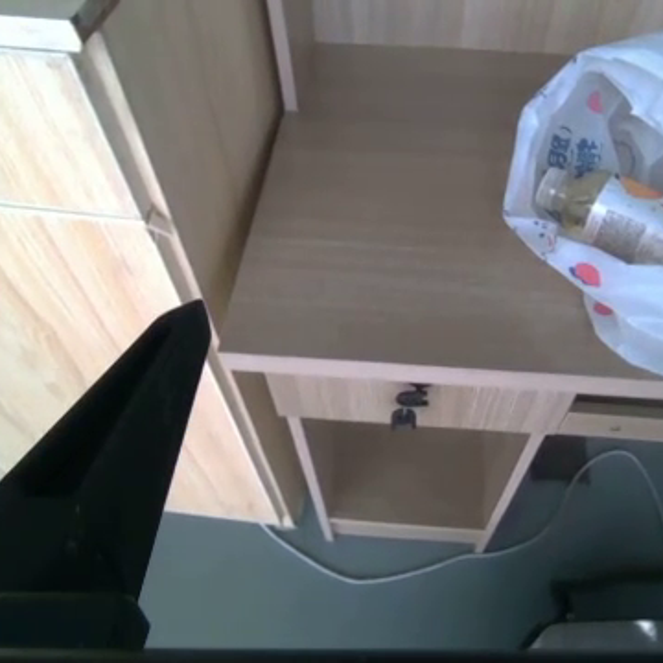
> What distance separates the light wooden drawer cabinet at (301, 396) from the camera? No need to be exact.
0.60 metres
